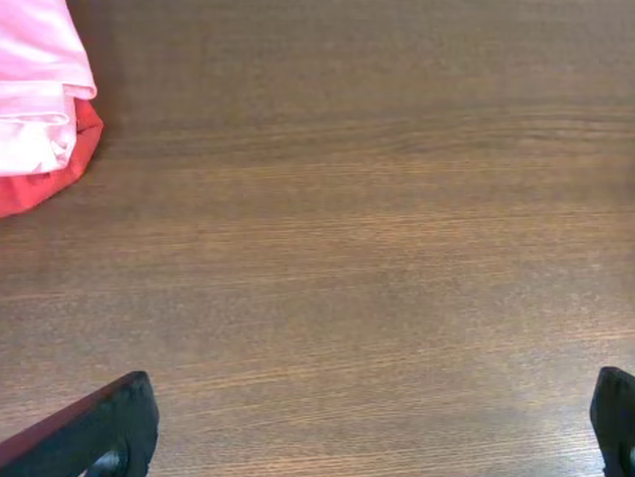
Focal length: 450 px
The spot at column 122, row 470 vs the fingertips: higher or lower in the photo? lower
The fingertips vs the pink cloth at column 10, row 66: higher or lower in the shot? lower
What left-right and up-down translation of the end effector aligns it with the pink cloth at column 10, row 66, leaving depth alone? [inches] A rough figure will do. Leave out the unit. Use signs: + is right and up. [-10, 2]
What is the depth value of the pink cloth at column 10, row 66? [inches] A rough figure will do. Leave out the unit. 12
